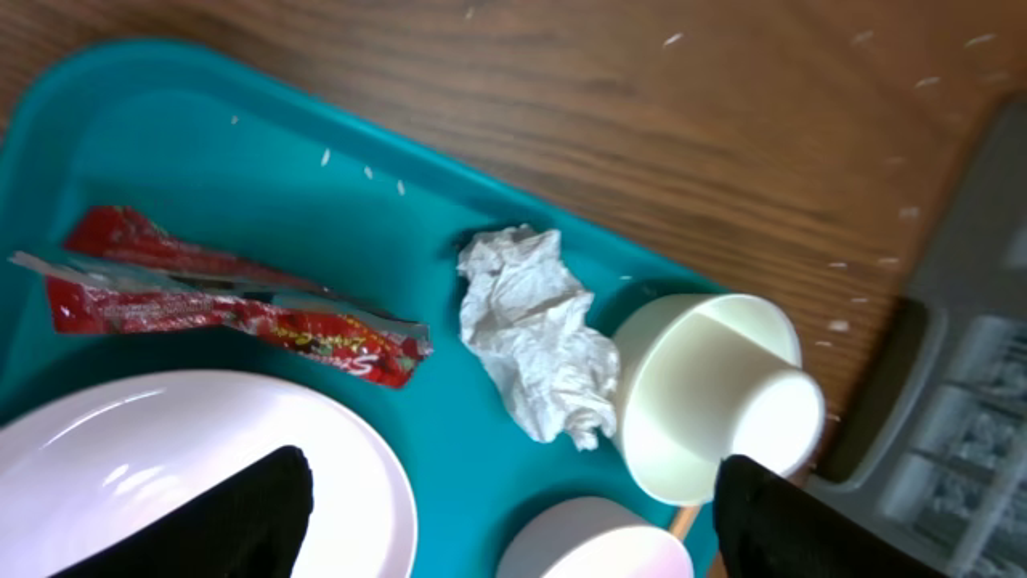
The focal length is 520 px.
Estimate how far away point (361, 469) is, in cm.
24.7
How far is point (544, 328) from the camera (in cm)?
24.1
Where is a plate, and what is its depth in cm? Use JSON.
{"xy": [133, 443], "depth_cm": 20.7}
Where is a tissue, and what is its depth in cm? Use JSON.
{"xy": [551, 362], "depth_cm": 24.1}
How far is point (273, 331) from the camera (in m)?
0.199
